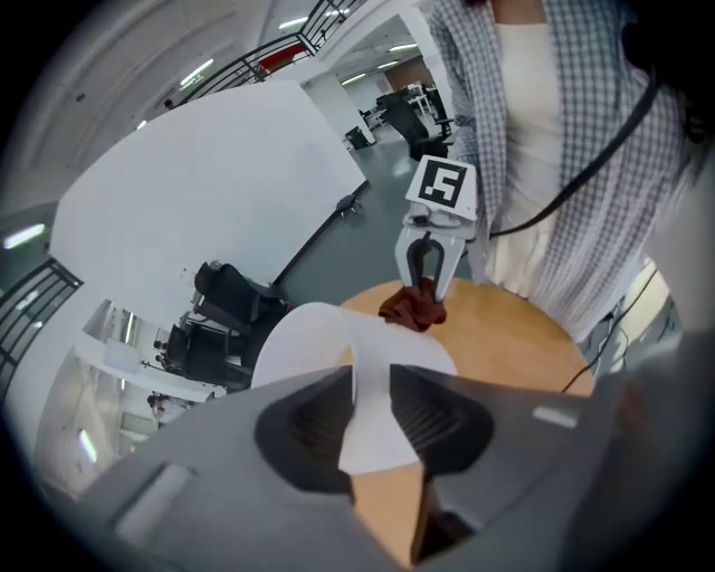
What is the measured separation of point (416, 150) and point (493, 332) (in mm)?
1815

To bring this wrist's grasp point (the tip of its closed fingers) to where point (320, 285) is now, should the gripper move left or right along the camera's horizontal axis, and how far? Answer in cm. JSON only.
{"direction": "left", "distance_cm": 50.5}

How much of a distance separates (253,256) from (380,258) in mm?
1669

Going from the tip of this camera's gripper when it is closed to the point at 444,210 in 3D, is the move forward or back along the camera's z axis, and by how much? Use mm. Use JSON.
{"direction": "forward", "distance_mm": 84}

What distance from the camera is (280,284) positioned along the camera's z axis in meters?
2.333

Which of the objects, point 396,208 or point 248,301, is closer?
point 248,301

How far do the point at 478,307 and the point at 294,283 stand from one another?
7.152 feet

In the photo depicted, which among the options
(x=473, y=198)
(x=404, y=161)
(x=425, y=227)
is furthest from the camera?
(x=404, y=161)

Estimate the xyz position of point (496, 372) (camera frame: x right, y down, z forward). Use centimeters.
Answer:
(30.2, 19.9, 29.4)

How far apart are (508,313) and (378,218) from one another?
75.61 inches

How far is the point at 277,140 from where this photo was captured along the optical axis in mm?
1544

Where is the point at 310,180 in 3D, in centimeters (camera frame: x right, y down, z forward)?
(-71.6, -142.5, 201.3)

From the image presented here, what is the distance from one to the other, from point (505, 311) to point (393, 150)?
385.5cm

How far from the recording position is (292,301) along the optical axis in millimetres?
2035

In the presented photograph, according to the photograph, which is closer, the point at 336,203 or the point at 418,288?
the point at 418,288

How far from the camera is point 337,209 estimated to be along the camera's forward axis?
88.32 inches

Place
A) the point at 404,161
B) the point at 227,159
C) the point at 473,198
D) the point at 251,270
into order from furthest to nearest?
the point at 404,161, the point at 251,270, the point at 227,159, the point at 473,198

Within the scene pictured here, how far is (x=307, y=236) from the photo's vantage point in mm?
2336

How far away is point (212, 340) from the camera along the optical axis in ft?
3.888

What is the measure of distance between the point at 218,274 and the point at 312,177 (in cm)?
171.4

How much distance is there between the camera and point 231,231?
170.8 centimetres

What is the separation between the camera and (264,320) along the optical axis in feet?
4.721

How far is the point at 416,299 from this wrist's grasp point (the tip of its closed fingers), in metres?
0.146

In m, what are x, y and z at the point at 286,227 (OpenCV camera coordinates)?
(-1.037, -0.787, 2.108)

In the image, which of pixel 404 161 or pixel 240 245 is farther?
pixel 404 161

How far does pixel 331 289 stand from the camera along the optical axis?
1.807 metres

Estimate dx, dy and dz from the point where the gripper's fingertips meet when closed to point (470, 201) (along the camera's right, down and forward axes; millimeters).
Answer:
(115, -149, 51)
